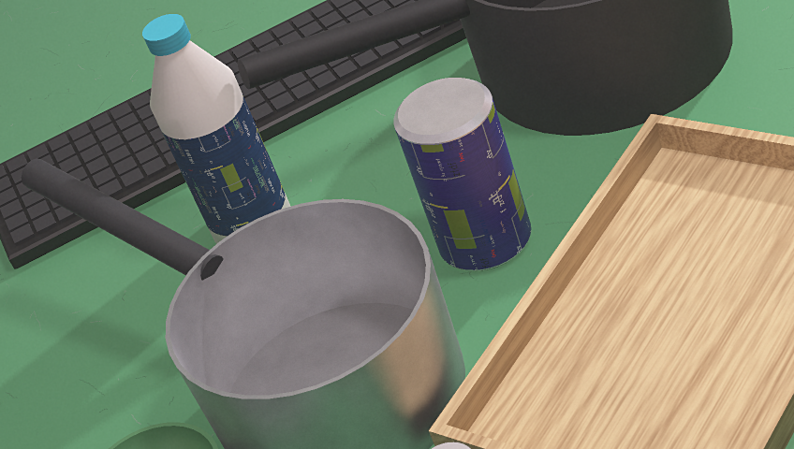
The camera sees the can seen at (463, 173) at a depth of 1.027 m.
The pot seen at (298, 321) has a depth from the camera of 1.095 m.
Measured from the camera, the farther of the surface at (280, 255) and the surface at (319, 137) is the surface at (319, 137).
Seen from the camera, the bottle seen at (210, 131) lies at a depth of 1.105 m.
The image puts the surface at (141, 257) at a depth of 1.204 m.
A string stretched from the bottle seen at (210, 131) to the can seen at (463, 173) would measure 0.191 m.
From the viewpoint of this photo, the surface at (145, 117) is 1.312 m away.
